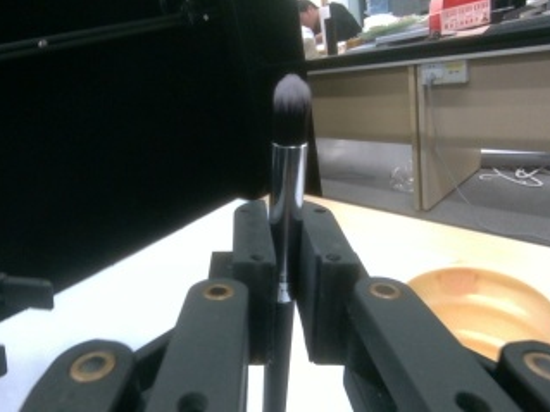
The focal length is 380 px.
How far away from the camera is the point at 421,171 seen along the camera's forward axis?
1.623 m

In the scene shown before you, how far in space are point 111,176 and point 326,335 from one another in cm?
121.6

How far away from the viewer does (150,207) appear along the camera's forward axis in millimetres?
1274

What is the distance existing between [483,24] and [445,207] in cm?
73.3

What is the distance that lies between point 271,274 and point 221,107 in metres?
1.388

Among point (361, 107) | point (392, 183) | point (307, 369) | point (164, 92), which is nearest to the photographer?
point (307, 369)

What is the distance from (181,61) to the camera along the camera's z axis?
49.97 inches

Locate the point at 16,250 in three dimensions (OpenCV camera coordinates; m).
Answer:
(-0.739, 0.128, 1.008)

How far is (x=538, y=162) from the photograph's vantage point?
6.167 ft

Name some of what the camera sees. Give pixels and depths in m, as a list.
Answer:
- makeup brush [288, 161]: 0.084 m

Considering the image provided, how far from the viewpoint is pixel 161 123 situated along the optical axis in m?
1.251

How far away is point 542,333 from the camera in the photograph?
0.216 metres

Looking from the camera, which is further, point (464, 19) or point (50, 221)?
point (464, 19)

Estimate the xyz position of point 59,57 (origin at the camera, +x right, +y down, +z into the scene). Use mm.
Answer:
(-617, -425, 1018)

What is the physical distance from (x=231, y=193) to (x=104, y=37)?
0.702 meters

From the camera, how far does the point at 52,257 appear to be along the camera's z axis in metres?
1.077

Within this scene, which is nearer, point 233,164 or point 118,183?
point 118,183

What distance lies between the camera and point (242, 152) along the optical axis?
149.2 centimetres
